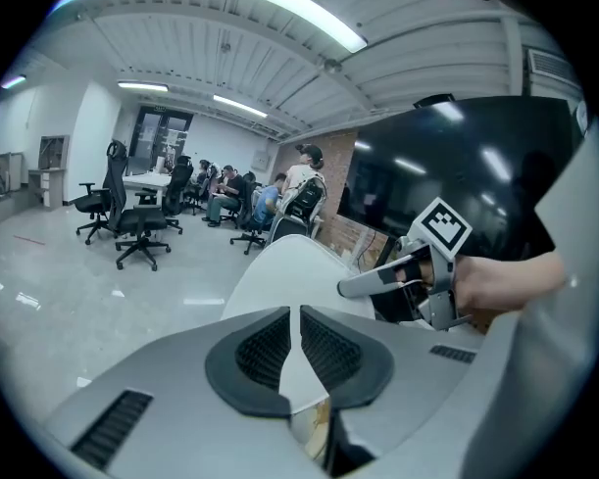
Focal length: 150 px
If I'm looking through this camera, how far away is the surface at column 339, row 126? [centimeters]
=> 234.4 centimeters
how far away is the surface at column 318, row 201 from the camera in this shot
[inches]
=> 49.2 inches
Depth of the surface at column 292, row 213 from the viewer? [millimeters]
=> 1283 millimeters
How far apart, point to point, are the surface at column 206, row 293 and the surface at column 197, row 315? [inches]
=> 10.3 inches
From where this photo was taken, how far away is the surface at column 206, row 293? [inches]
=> 44.7 inches
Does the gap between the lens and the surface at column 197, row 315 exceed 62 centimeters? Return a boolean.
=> True
